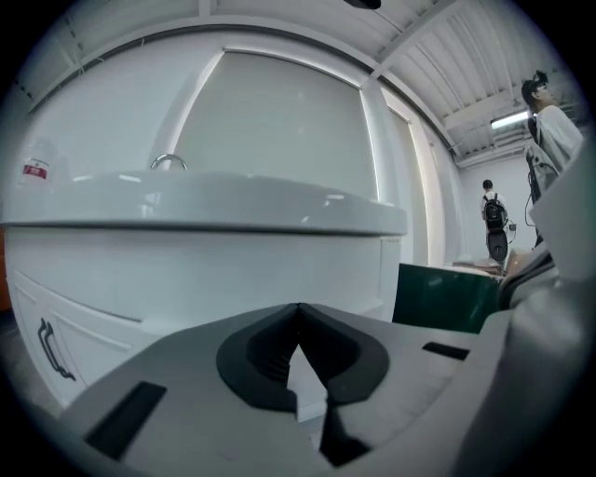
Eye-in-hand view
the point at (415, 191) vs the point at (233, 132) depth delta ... 64 centimetres
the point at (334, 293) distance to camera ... 16 centimetres
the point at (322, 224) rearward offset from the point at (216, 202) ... 4 centimetres
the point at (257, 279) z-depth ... 13 centimetres
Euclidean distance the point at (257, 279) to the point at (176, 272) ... 8 centimetres
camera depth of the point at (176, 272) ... 10 centimetres
